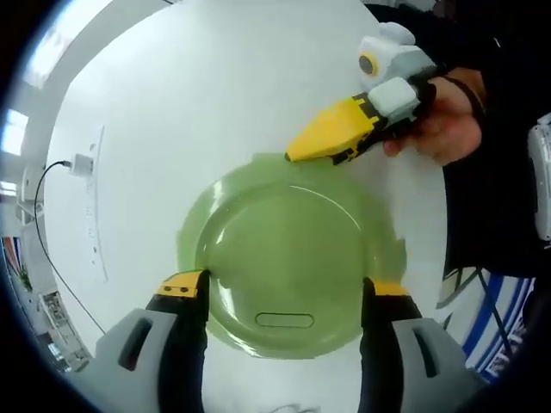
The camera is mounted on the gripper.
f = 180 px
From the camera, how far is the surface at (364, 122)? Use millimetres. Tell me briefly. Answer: Close to 99 millimeters.
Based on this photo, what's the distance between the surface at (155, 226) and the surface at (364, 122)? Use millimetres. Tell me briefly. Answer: About 250 millimeters, straight-line.
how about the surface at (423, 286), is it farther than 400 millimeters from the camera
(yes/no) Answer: No
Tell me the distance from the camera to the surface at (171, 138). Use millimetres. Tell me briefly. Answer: Close to 197 millimeters.
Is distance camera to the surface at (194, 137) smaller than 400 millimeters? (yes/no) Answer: Yes
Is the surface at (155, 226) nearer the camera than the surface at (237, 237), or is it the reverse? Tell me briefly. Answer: That would be the surface at (237, 237).
